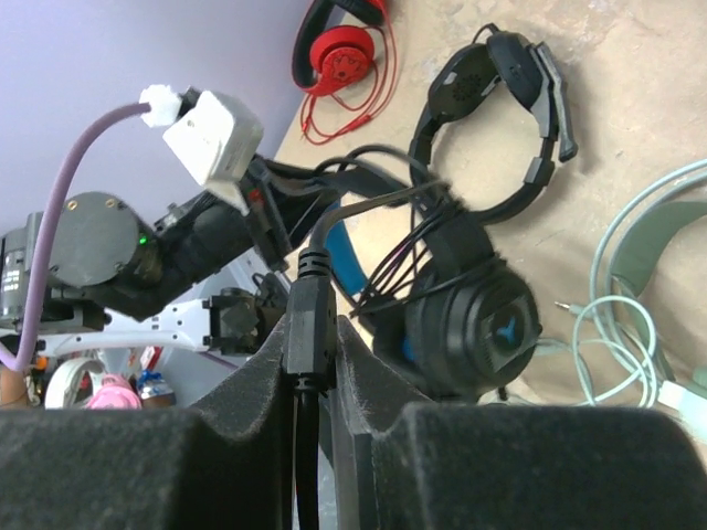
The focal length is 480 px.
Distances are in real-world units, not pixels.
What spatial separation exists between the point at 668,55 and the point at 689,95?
0.04 metres

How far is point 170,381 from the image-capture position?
3.219ft

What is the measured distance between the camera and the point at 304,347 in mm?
110

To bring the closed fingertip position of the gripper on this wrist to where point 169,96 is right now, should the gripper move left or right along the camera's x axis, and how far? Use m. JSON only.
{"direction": "left", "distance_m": 0.097}

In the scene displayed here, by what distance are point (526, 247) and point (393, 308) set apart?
19.0 centimetres

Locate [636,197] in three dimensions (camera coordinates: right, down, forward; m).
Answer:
(0.228, -0.055, 0.401)

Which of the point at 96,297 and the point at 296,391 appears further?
the point at 96,297

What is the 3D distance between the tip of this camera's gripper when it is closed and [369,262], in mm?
488

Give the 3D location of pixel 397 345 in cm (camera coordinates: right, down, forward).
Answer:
(3.3, 6.3, 37.9)

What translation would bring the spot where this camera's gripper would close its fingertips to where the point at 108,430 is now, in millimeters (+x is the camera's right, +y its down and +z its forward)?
(-6, -5, -115)

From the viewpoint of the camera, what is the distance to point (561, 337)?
0.46 metres

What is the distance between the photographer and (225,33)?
70.0 centimetres

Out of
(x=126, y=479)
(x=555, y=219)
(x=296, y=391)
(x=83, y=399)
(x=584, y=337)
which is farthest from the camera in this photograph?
(x=83, y=399)

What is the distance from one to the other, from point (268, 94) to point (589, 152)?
523mm

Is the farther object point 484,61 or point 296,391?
point 484,61

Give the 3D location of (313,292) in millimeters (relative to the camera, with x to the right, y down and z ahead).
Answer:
(-10, 7, 117)

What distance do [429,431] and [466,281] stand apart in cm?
29.6

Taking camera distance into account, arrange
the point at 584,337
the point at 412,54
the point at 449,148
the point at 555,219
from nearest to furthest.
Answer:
1. the point at 584,337
2. the point at 555,219
3. the point at 449,148
4. the point at 412,54

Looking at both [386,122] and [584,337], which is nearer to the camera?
[584,337]

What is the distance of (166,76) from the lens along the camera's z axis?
0.69 metres

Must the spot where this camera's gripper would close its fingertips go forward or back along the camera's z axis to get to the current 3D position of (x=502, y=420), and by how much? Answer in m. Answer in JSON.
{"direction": "back", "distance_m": 0.114}

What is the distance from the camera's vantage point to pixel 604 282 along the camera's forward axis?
42.0cm

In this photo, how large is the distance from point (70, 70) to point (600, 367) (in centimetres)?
71.9

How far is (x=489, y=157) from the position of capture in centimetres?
53.0

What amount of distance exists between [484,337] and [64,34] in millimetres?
636

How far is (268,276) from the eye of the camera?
2.540 feet

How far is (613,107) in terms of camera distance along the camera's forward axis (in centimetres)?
44.8
